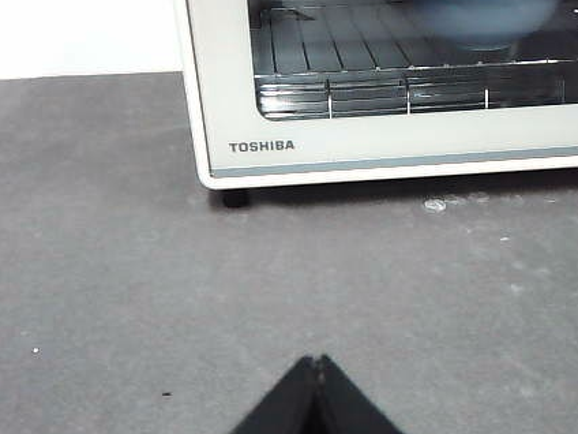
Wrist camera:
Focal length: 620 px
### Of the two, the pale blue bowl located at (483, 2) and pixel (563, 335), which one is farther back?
The pale blue bowl located at (483, 2) is deeper.

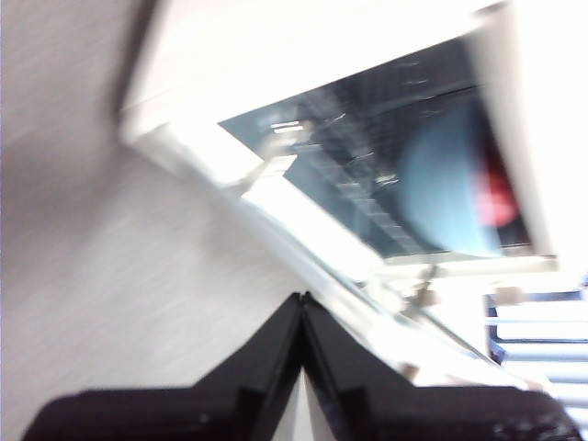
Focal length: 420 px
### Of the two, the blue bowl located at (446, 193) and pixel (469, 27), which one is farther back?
The blue bowl located at (446, 193) is deeper.

